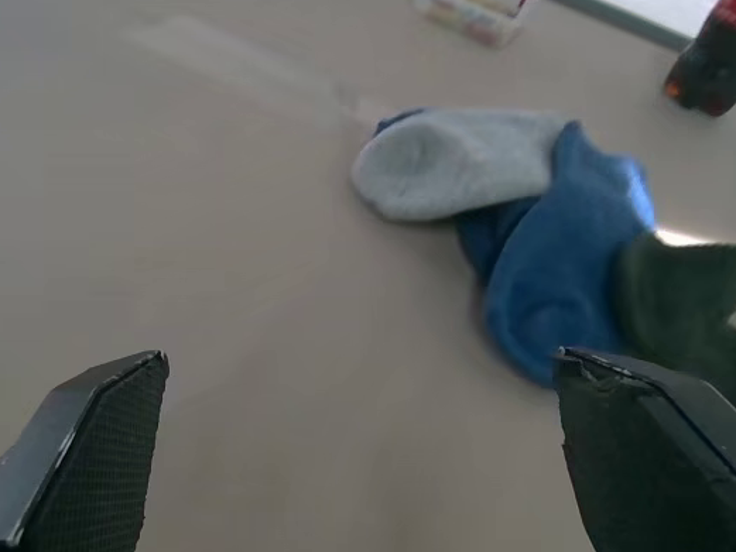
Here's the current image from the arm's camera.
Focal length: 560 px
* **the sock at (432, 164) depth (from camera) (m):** 0.273
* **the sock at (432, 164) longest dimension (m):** 0.096
